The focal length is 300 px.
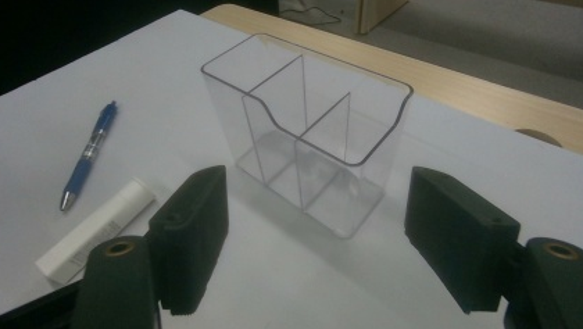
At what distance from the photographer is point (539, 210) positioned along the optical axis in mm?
228

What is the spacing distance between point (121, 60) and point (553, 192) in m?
0.514

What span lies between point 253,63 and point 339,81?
0.232ft

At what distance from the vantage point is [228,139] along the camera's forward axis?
0.828 feet

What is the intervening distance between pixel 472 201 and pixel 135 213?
9.62 inches

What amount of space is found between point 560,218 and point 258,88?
0.239 m

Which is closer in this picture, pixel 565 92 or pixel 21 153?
pixel 21 153

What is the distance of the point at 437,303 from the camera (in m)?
0.192

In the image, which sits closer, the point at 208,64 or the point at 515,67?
the point at 208,64

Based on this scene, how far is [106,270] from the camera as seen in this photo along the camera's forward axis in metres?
0.057

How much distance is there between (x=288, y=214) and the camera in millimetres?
243

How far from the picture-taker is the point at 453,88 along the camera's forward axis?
361mm

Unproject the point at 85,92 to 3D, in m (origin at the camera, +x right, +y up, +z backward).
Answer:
(-0.262, 0.092, -0.379)

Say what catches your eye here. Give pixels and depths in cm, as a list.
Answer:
- organizer [311,147]: 17.1 cm

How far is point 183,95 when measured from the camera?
35.9cm

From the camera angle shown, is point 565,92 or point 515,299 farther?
point 565,92

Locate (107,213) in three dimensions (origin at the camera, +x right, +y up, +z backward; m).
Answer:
(-0.142, -0.038, -0.231)

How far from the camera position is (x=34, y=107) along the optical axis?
366 mm
